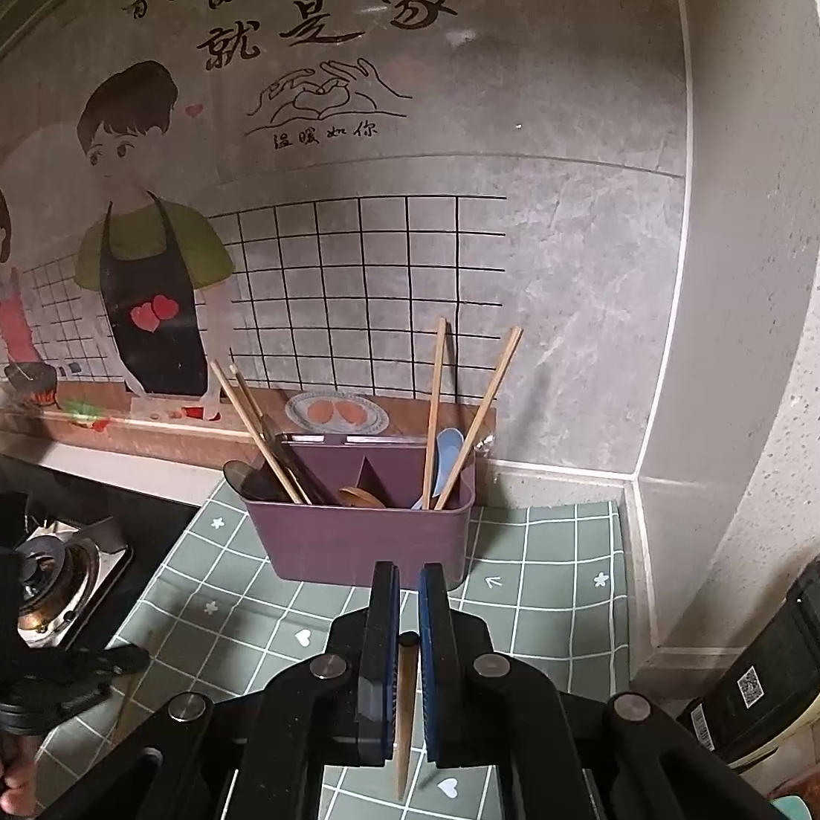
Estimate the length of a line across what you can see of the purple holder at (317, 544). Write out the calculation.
Real size ≈ 17.6 cm
Edge pixels: (246, 502), (467, 522)
Size in pixels = √((467 − 246)² + (522 − 502)²) = 222 px
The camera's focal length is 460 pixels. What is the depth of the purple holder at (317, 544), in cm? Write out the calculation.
Depth = focal length × real size ÷ size in pixels = 460 × 17.6 ÷ 222 = 36.5 cm
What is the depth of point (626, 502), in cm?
40.0
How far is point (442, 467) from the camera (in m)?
0.387
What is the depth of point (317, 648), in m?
0.353
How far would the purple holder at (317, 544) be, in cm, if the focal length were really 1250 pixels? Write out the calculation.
Depth = focal length × real size ÷ size in pixels = 1250 × 17.6 ÷ 222 = 99.1 cm
